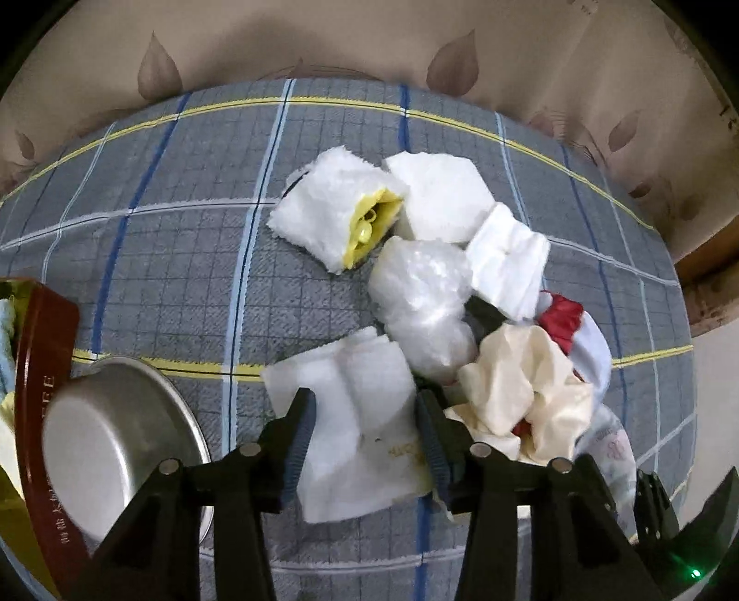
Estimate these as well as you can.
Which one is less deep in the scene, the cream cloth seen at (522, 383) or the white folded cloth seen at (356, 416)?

Looks like the cream cloth.

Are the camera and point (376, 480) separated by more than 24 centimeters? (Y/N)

N

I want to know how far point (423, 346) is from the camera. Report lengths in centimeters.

It's roughly 12.8 centimeters from the lens.

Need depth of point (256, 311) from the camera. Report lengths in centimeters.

I'd say 14.6 centimeters.

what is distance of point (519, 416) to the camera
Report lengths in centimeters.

Estimated at 9.8 centimeters.

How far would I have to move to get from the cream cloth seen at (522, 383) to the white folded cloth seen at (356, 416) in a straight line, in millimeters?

Around 70 millimeters, point to point.

